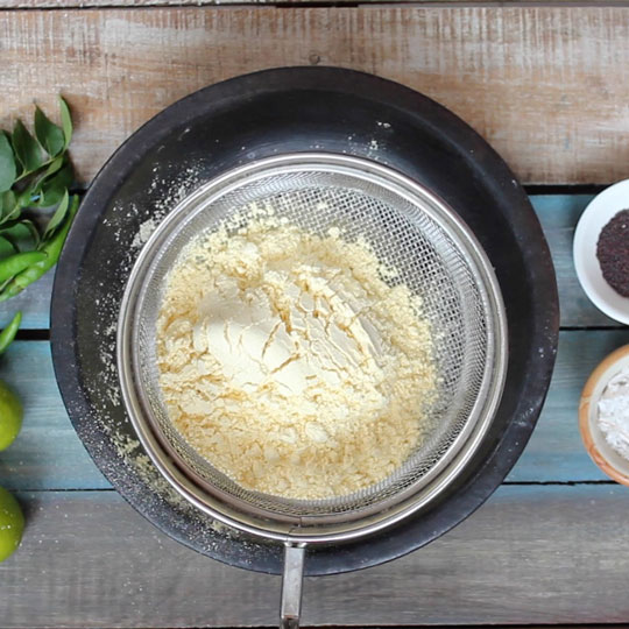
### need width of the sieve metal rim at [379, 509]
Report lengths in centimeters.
21.8 cm.

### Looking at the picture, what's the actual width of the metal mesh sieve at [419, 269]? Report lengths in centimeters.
21.9 cm.

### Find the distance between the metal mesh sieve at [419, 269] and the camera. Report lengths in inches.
26.5 in.

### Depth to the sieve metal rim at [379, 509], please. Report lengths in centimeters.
65.0 cm.

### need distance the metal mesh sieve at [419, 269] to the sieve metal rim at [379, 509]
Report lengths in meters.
0.141 m.

